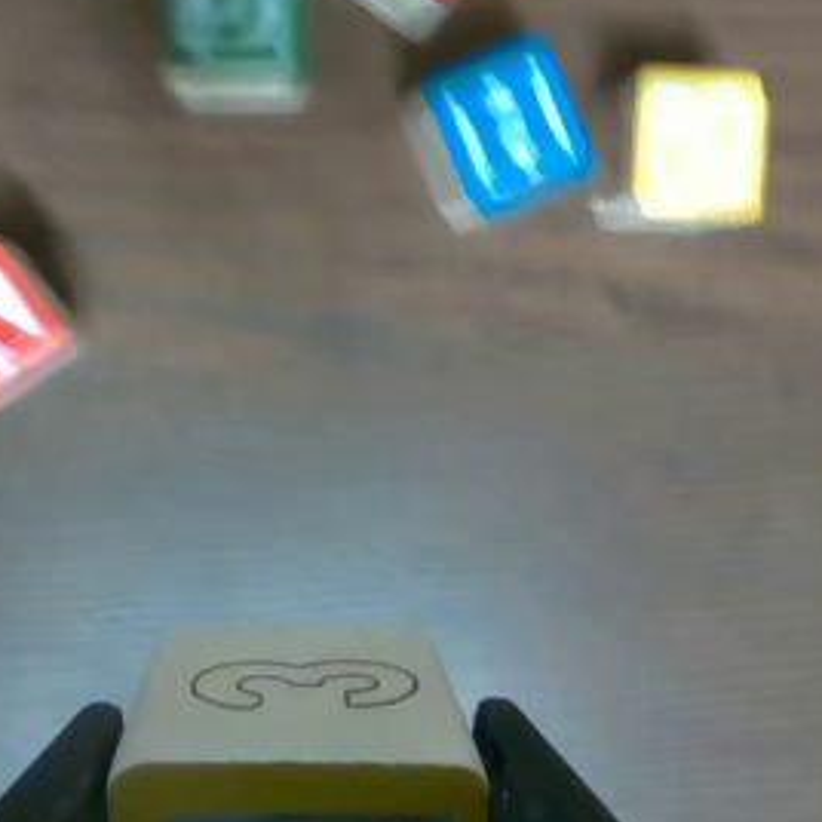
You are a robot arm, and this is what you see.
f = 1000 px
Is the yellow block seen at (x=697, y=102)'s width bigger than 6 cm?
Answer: no
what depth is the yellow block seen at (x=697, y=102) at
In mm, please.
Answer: 226
